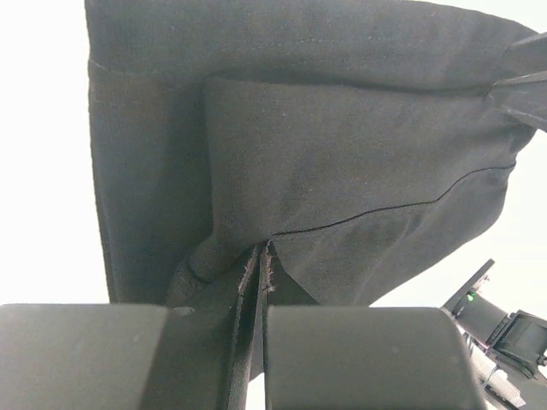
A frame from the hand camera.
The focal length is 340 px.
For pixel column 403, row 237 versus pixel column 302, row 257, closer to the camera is pixel column 302, row 257.
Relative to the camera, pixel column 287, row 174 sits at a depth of 13.1 centimeters.
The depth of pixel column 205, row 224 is 11.3 centimeters.
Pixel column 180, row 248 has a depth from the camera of 11.2 centimeters.
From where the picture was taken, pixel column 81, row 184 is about 9.3 centimeters away.
